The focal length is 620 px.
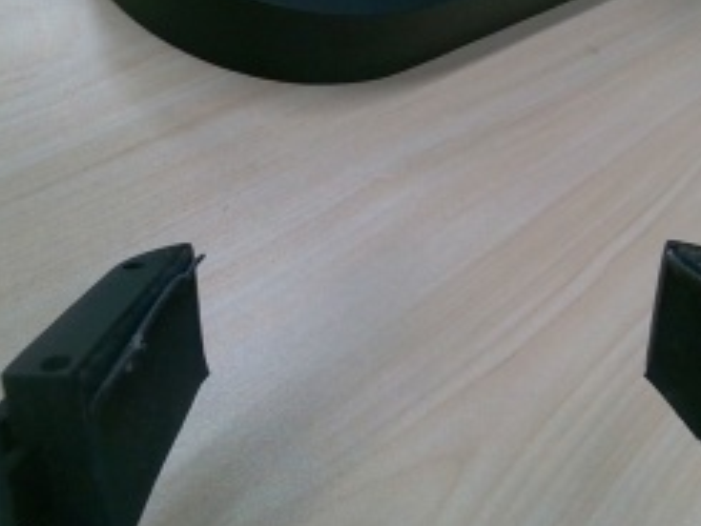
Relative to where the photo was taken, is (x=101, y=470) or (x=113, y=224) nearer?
(x=101, y=470)

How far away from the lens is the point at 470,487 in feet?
0.502

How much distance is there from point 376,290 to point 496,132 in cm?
8.1

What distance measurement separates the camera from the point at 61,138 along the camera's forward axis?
17.3 centimetres

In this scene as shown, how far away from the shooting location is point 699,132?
9.59 inches

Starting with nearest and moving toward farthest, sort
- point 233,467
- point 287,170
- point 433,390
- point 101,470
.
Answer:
point 101,470
point 233,467
point 433,390
point 287,170

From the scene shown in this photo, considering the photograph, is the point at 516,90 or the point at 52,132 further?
the point at 516,90

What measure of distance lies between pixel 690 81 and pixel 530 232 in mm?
129

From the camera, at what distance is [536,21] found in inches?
10.03

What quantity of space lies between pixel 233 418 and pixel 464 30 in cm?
15.9

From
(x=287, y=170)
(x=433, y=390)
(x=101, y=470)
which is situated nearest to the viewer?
(x=101, y=470)

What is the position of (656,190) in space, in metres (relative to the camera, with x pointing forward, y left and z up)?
(0.221, -0.111, 0.027)

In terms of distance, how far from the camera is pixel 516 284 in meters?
0.185

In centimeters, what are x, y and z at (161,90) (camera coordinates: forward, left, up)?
(18.9, 5.8, 5.3)

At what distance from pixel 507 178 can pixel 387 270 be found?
0.059 meters

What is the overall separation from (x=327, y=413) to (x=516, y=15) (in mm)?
177

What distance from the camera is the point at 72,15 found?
19.5cm

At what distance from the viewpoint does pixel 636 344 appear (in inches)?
7.30

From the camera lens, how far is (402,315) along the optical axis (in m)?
0.171

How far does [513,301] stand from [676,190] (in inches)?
3.58

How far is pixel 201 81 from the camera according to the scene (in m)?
0.195

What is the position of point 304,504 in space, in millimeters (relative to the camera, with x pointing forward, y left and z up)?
(142, 10, -54)
